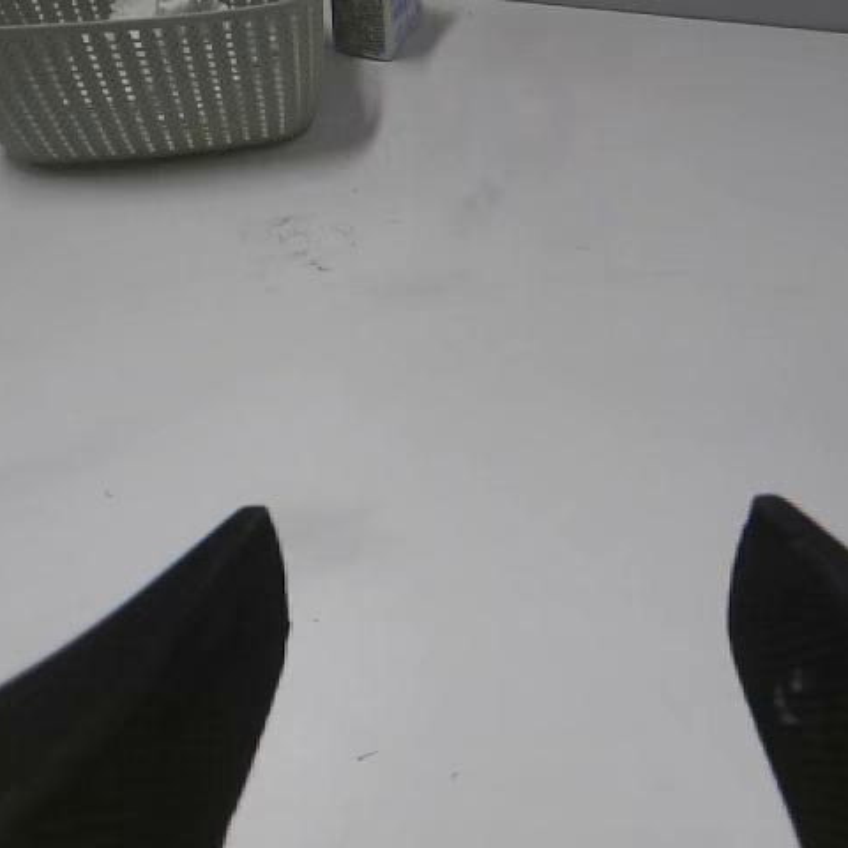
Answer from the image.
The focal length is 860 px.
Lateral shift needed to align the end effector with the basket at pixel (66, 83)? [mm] 223 mm left.
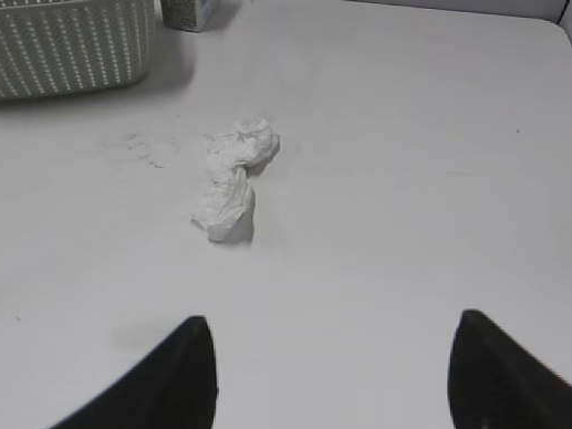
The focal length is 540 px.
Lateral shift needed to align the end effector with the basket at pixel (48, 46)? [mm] 227 mm left.
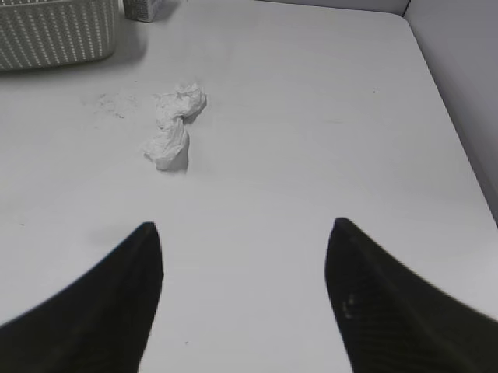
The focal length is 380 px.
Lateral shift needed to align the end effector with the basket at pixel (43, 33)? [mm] 227 mm left.
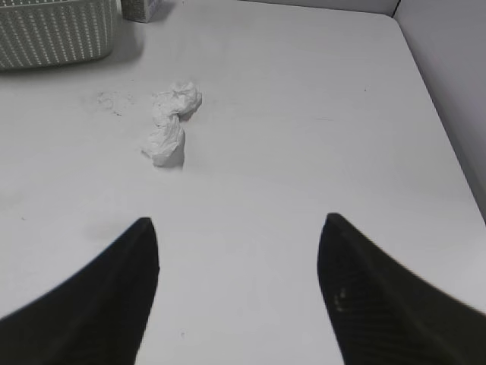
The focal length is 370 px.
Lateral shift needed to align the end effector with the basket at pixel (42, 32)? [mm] 227 mm left.
